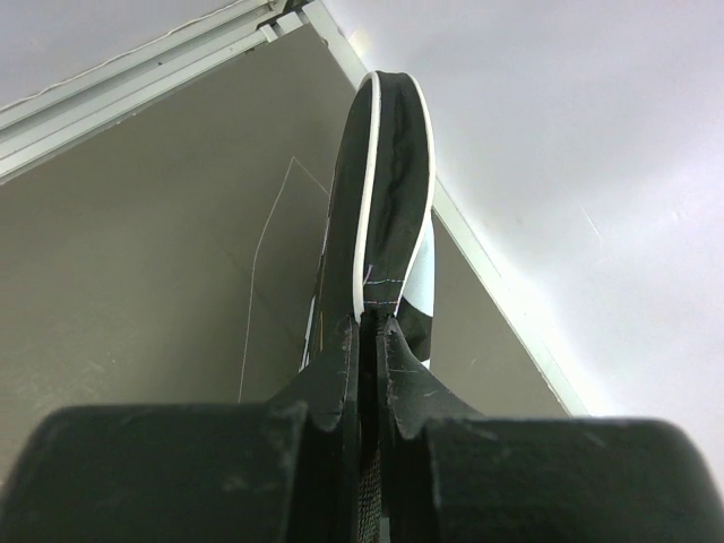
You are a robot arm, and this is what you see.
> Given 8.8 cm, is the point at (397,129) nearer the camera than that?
no
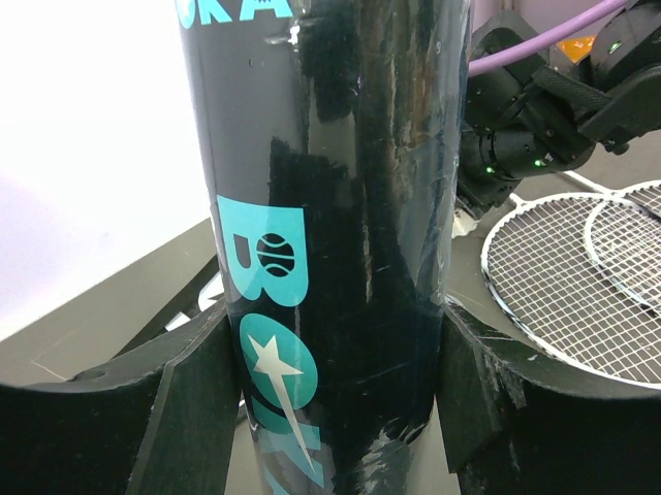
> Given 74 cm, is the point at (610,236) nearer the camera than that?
yes
